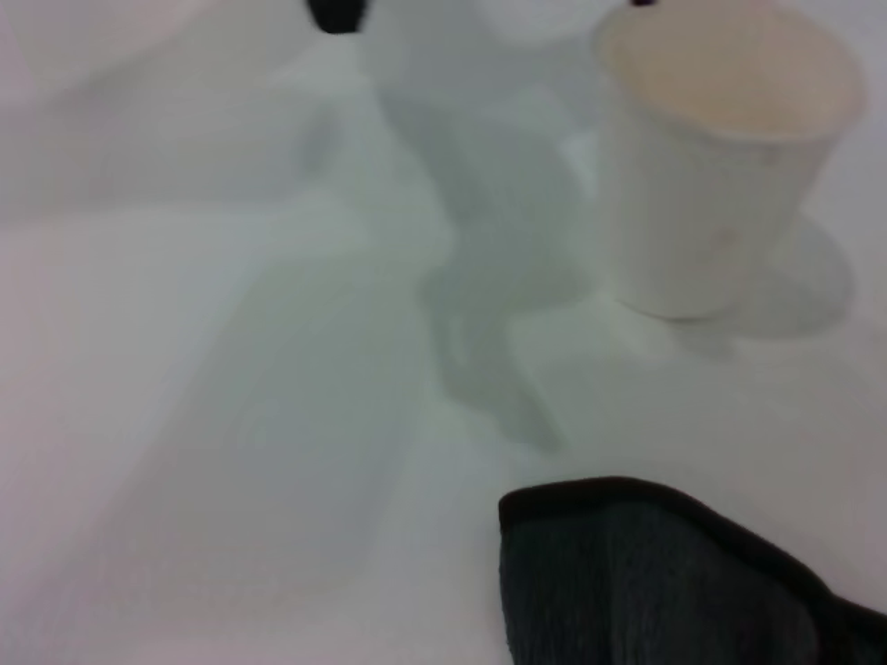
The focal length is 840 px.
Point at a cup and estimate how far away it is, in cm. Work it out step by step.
Location: (721, 166)
Edge pixels: (599, 161), (828, 155)
Span in pixels = √((828 - 599)² + (161 - 155)²) = 229 px
Actual span ≈ 6.3 cm
Depth = focal length × actual span / span in pixels = 840 × 6.3 / 229 = 23.1 cm
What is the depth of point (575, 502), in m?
0.23
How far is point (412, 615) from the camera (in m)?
0.22
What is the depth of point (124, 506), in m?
0.24
